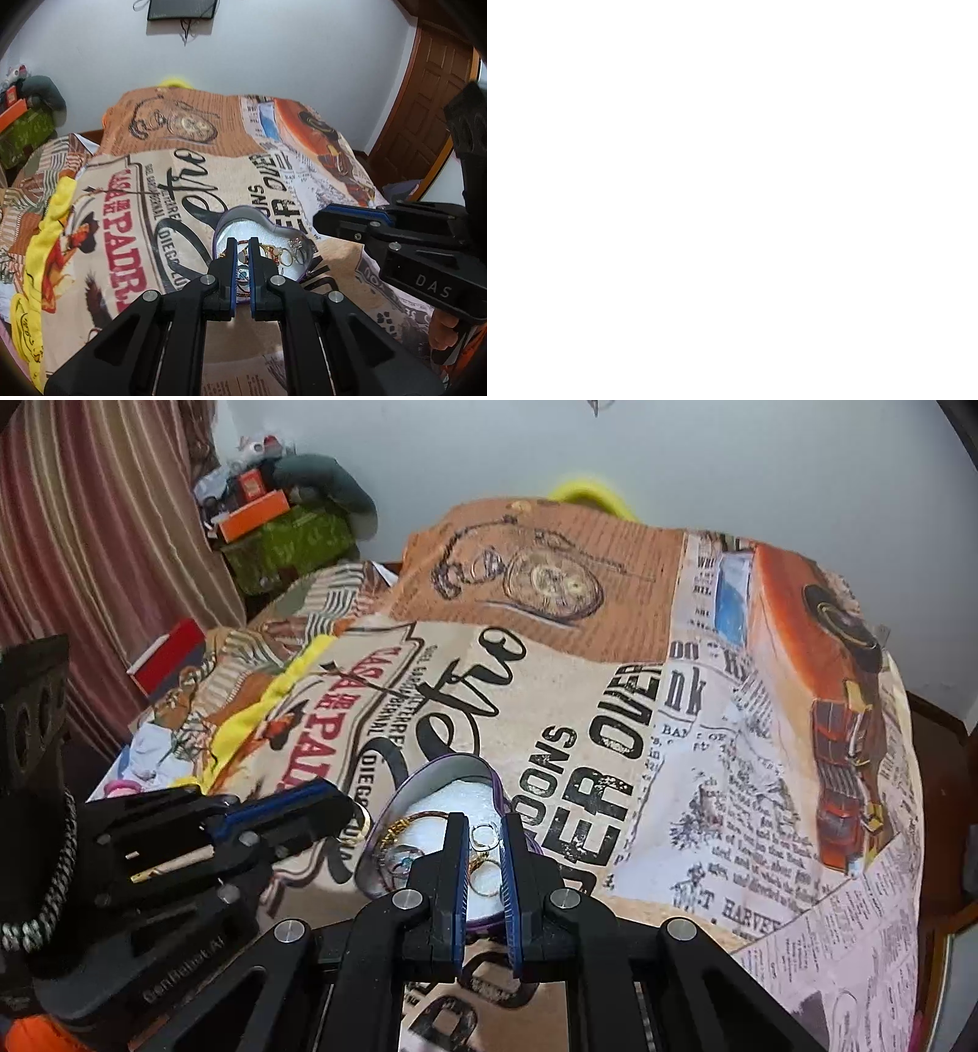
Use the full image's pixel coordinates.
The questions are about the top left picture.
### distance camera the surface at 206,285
7.4cm

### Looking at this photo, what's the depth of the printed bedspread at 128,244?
16.7cm

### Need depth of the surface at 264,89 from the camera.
118.5cm

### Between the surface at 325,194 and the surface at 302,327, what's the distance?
25.6cm

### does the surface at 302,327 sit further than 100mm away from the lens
no

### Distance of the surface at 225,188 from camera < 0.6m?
yes

